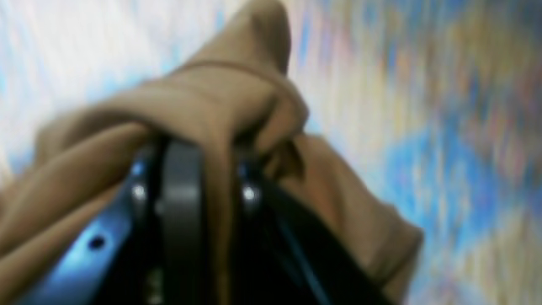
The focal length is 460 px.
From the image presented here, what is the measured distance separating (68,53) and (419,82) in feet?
1.078

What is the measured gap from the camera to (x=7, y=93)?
349mm

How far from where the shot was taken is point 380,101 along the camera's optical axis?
0.449 m

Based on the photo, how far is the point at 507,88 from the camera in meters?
0.507

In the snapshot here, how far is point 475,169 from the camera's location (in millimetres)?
423

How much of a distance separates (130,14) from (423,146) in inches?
11.62

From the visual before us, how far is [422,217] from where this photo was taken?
1.227ft

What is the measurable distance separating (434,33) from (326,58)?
0.143m

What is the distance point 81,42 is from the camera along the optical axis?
15.95 inches

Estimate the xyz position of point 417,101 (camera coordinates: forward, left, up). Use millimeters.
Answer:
(461, -132, 45)

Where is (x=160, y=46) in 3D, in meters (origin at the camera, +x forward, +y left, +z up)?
(0.427, 0.103, 0.096)

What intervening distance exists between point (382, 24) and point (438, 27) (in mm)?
67

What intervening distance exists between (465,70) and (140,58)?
32.5cm

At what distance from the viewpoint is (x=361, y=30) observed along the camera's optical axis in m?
0.512

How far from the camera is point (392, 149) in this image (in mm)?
413

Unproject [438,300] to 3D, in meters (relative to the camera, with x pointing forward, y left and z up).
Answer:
(0.330, -0.115, -0.104)

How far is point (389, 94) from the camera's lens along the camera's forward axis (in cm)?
45.7

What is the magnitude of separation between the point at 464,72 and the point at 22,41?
0.424m
